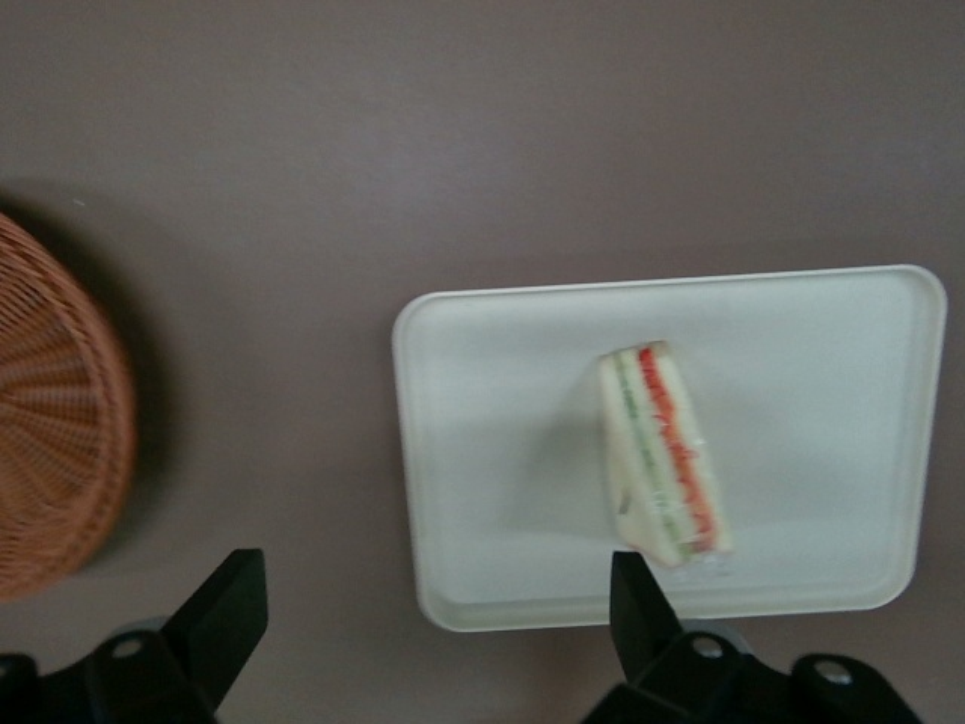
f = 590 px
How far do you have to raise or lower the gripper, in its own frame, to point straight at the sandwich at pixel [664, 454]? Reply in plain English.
You'd move 3.5 cm down.

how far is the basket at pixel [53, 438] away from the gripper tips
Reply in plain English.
I'd put it at 38.9 cm.

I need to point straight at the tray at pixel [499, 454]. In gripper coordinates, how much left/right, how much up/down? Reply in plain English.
The alignment correction needed for the tray at pixel [499, 454] in the end effector's frame is 2.3 cm right and 5.4 cm down.

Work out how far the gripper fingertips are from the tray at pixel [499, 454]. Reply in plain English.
Approximately 26.8 cm.

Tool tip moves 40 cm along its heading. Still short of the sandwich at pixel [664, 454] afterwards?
no

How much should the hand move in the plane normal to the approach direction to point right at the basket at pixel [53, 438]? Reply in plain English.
It's 29.5 cm left and 3.8 cm down in the gripper's frame.

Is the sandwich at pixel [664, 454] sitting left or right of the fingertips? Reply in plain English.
Right.

